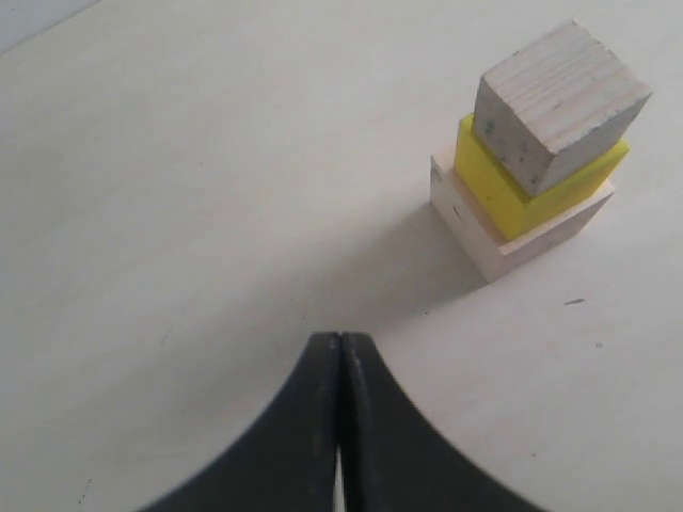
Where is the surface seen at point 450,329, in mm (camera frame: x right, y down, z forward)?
(81, 71, 384)

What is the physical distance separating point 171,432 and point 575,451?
0.28 meters

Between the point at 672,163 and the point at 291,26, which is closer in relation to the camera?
the point at 672,163

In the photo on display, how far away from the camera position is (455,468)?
0.224 ft

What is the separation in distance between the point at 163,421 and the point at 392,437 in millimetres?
365

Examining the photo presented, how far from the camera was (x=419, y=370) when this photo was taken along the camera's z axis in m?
0.38

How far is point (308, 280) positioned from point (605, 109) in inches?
9.93

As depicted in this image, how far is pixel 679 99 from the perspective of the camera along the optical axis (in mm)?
415

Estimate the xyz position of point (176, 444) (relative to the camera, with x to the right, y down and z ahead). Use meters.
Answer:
(-0.119, 0.155, 0.388)

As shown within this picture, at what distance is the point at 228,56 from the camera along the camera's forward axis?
1.641 feet

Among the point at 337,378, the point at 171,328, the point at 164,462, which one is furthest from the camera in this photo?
the point at 171,328

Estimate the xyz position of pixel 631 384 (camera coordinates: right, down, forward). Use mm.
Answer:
(195, 102, 354)

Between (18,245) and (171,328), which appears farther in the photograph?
(18,245)

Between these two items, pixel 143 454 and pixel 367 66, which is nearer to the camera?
pixel 143 454

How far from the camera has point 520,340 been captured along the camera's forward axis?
0.37m

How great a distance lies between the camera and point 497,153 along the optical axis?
0.26 m

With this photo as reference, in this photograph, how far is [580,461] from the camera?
34.4 centimetres

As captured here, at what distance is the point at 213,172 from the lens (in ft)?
1.51

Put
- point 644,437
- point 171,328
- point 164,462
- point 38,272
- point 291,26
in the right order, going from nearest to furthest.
point 644,437
point 164,462
point 171,328
point 38,272
point 291,26

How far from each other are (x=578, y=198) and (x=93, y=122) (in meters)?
0.43

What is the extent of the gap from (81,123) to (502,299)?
1.343 ft

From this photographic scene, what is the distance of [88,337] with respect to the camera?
1.400 feet

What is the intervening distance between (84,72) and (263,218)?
0.25 m
